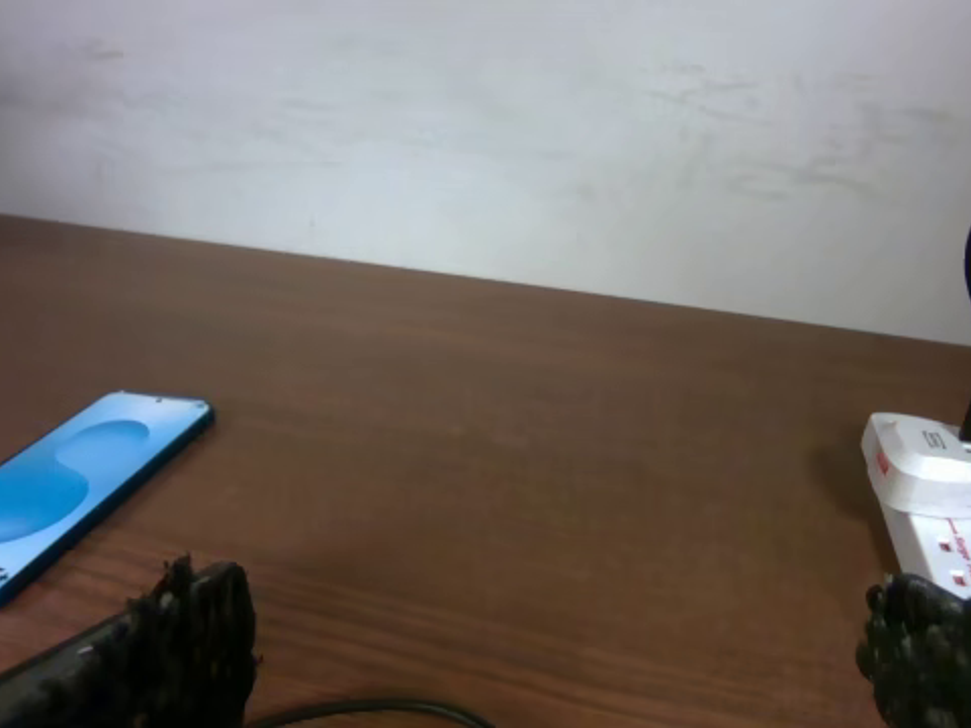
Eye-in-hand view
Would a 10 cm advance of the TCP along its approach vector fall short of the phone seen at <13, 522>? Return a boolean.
true
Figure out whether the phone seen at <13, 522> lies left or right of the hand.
left
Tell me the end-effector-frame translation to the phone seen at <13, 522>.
left by 27.1 cm, then down by 13.0 cm, then forward by 18.0 cm
